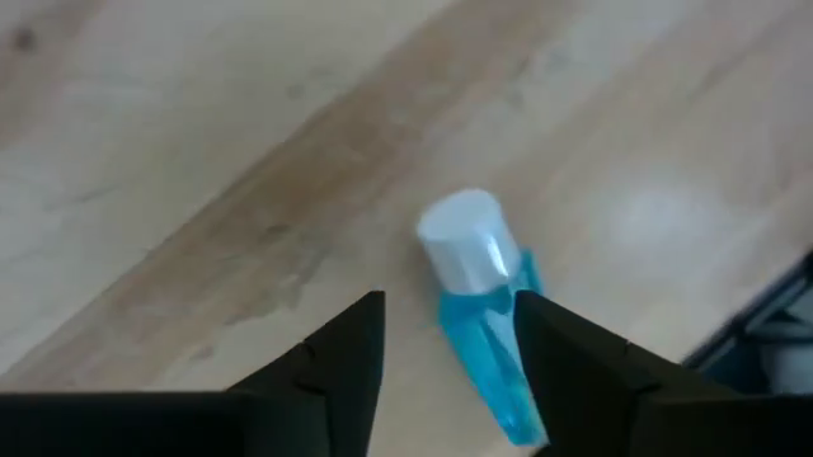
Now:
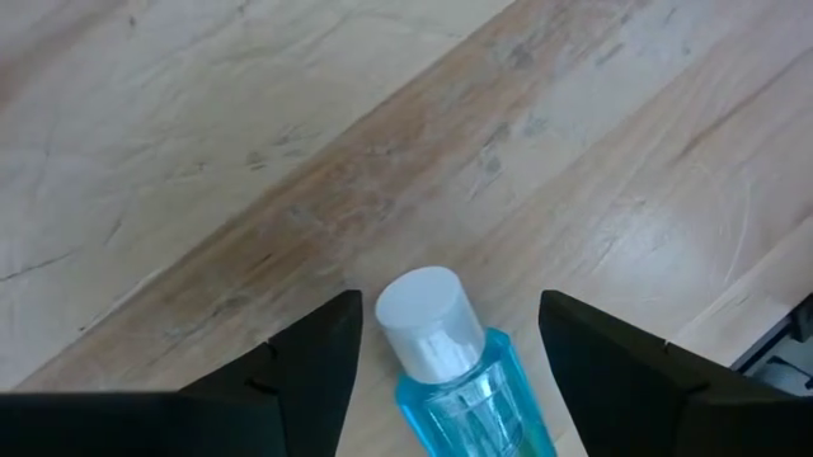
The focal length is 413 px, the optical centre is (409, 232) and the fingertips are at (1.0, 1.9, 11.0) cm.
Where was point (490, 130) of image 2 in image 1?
[511, 65]
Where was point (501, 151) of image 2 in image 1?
[523, 84]
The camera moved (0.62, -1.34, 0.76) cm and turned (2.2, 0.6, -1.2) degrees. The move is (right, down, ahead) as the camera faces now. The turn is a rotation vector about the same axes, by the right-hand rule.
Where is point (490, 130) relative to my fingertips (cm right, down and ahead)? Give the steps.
In image 1: (511, 65)
Lens distortion: small
Without the rotation = (511, 65) rotated by (-2.2, -0.6, 1.2) degrees = (508, 86)
Shift in y = 86 - 130 = -44 px
Pixels from centre = 86 - 232 = -146 px
Depth = (focal length · move down - pixels from centre · move ahead) / shift = (413 · (-1.34) - (-146) · 0.76) / (-44) = (-553.42 - (-110.96)) / (-44) = -442.46 / (-44) = 10.1 cm
Right of the camera = (x - centre x) · depth / focal length = (490 - 409) · 10.1 / 413 = 2.0 cm
Down from the camera = (y - centre y) · depth / focal length = (130 - 232) · 10.1 / 413 = -2.5 cm
Offset = (right, down, depth) - fingertips = (2.0, -2.5, 10.1) - (1.0, 1.9, 11.0) = (1.0, -4.4, -0.9) cm
Is that point where the fingertips would close? no
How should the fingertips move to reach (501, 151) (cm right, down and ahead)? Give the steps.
In image 1: (523, 84)
Lens distortion: small
Without the rotation = (523, 84) rotated by (-2.2, -0.6, 1.2) degrees = (520, 104)
Shift in y = 104 - 151 = -47 px
Pixels from centre = 104 - 232 = -128 px
Depth = (focal length · move down - pixels from centre · move ahead) / shift = (413 · (-1.34) - (-128) · 0.76) / (-47) = (-553.42 - (-97.28)) / (-47) = -456.14 / (-47) = 9.7 cm
Right of the camera = (x - centre x) · depth / focal length = (501 - 409) · 9.7 / 413 = 2.2 cm
Down from the camera = (y - centre y) · depth / focal length = (151 - 232) · 9.7 / 413 = -1.9 cm
Offset = (right, down, depth) - fingertips = (2.2, -1.9, 9.7) - (1.0, 1.9, 11.0) = (1.2, -3.8, -1.3) cm
Is that point where the fingertips would close? no
